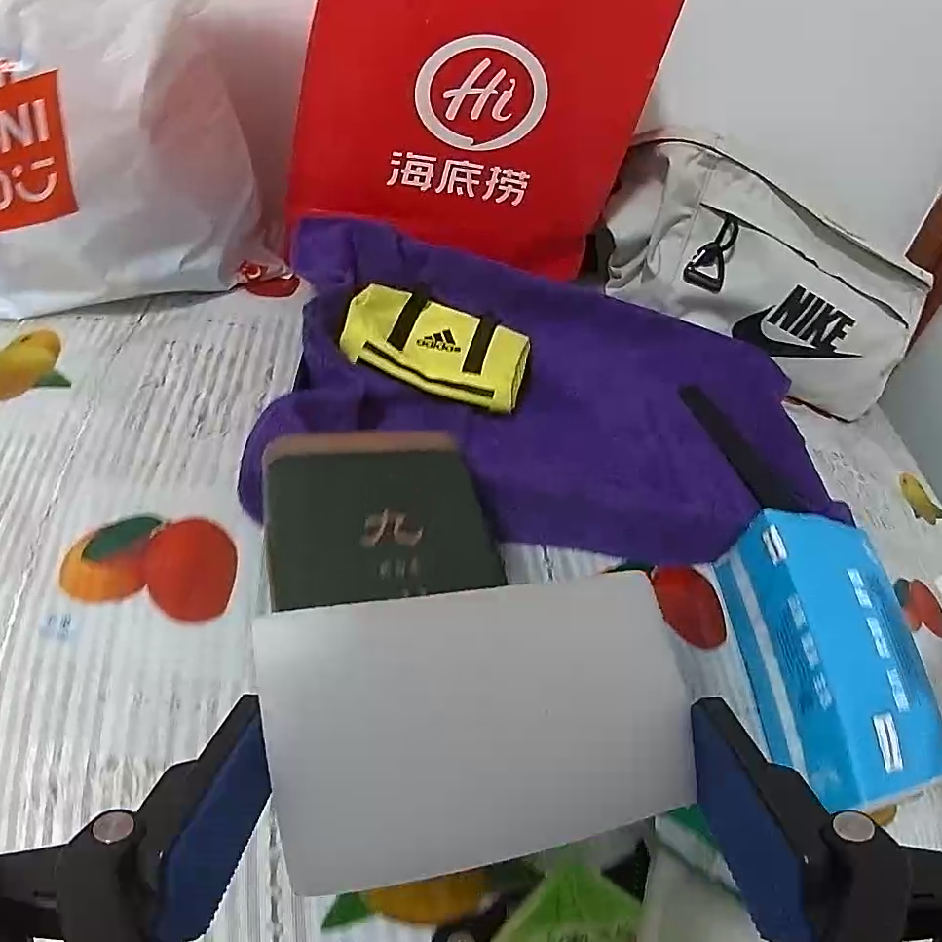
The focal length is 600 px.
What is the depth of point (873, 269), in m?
0.422
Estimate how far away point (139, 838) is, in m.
0.067
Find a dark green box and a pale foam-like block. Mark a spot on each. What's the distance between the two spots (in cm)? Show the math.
Dark green box: at (374, 532), depth ~ 19.8 cm
Pale foam-like block: at (467, 727), depth ~ 10.4 cm
Offset across the image ~ 5.0 cm
Depth offset = 19.8 - 10.4 = 9.4 cm
Distance = sqrt(offset across the image**2 + depth offset**2) = sqrt(5.0**2 + 9.4**2) = 10.6 cm
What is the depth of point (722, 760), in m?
0.094
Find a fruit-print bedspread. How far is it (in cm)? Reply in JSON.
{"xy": [4, 649], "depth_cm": 18.6}
